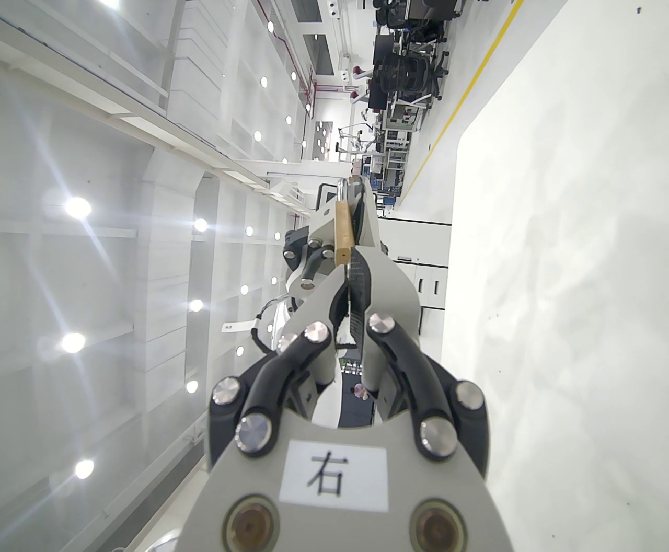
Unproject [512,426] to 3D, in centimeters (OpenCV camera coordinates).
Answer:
(23.2, 21.2, 29.4)

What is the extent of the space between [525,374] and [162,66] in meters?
5.559

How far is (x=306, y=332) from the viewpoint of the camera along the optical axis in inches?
4.10

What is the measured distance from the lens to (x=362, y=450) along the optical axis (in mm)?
67

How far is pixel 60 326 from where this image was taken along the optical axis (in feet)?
9.164

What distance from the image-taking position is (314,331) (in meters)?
0.104

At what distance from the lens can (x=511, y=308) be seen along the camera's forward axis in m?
0.335

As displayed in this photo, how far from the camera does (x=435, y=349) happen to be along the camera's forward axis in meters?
2.655

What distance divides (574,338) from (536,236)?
130 mm

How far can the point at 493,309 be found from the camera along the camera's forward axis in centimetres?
38.3

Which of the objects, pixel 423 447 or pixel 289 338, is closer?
pixel 423 447

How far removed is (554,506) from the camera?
0.661 feet

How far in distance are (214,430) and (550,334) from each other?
13.16 inches

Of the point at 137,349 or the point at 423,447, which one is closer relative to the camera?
the point at 423,447

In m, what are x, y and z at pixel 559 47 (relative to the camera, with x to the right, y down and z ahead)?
(0.262, -0.243, 0.252)

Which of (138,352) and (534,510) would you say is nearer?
(534,510)

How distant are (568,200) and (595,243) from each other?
5.9 cm
